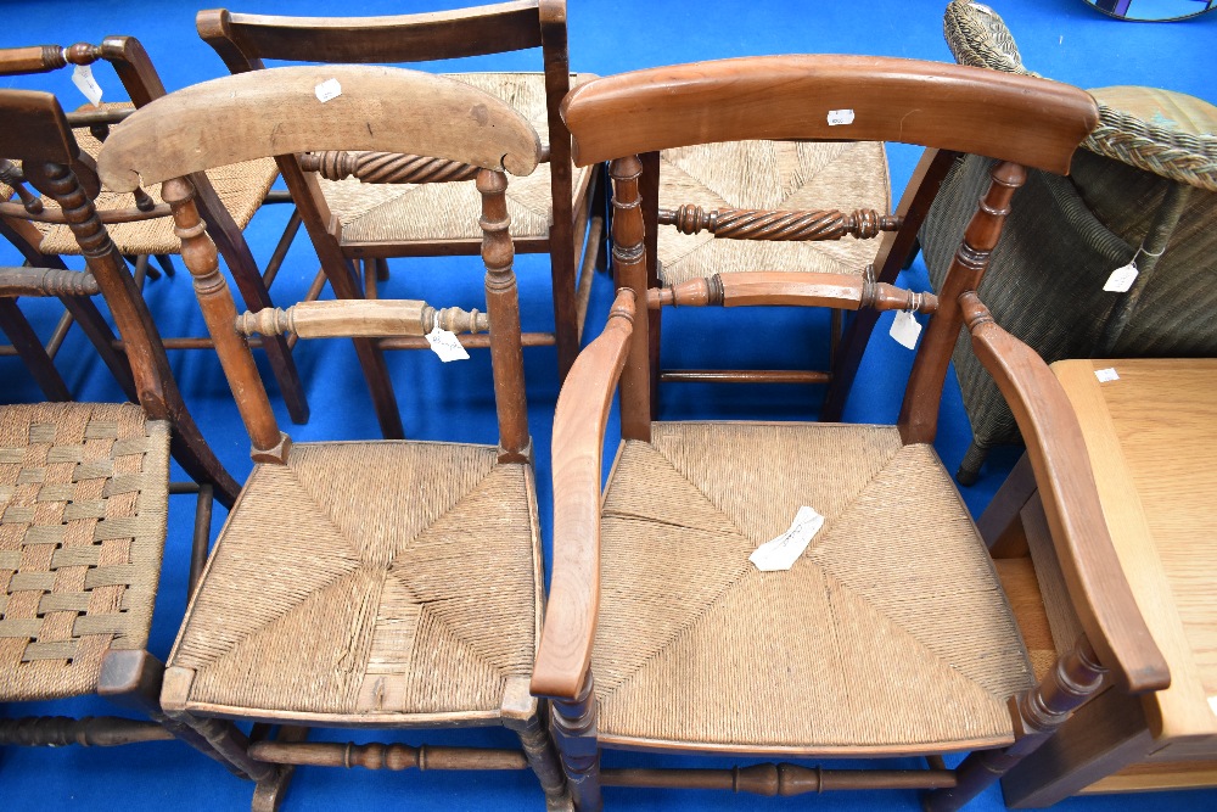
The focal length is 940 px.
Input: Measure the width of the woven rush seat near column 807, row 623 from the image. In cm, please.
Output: 44.1 centimetres or so.
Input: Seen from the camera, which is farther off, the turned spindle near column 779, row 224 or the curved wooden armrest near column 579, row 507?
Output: The turned spindle is the more distant one.
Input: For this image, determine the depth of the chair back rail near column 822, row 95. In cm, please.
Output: It's about 87.1 centimetres away.
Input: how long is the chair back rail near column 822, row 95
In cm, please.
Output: Probably 48.6 centimetres.
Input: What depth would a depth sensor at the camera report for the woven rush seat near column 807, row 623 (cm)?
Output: Roughly 95.7 centimetres from the viewpoint.
